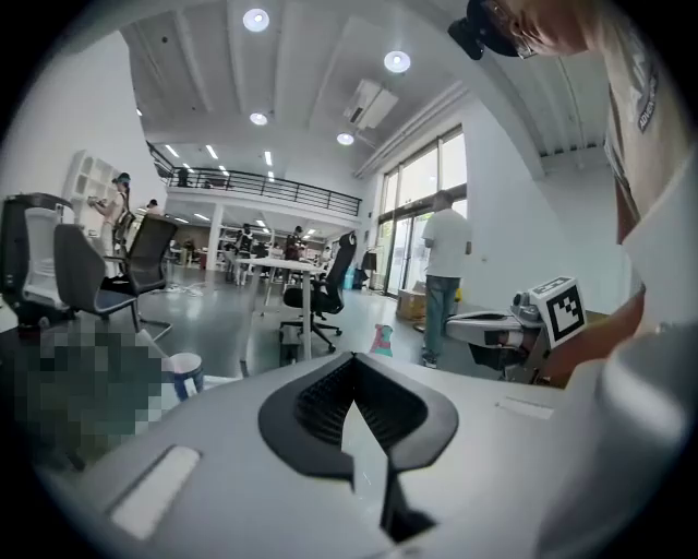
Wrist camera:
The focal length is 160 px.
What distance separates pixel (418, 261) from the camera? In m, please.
3.859 m.
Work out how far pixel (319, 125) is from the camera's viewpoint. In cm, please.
434.8 cm.
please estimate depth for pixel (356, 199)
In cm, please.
629.7 cm.
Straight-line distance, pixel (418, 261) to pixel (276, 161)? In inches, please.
245.2 in.
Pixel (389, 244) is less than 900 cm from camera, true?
Yes.
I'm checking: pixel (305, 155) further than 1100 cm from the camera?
No.
